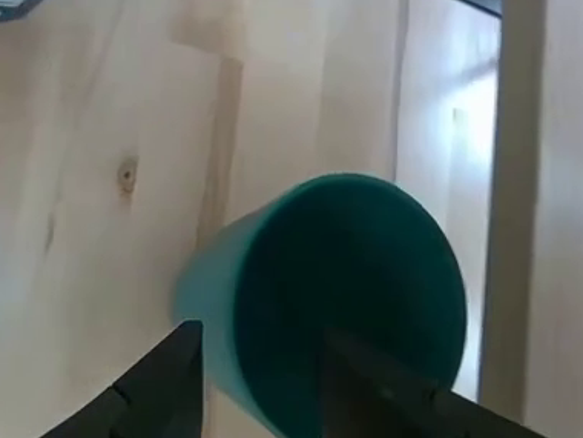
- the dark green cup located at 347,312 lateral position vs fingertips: Right 0.036 m
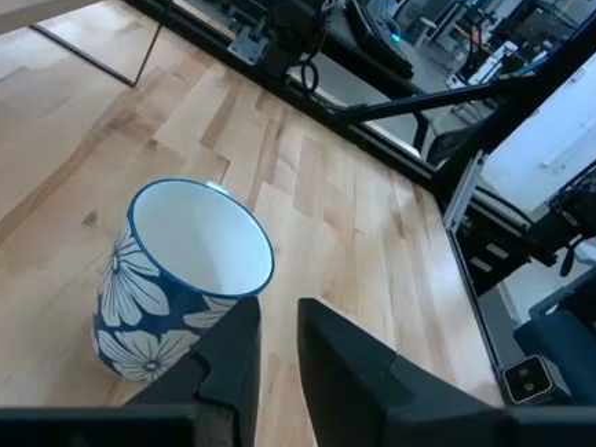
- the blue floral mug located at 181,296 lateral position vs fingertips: Left 0.038 m
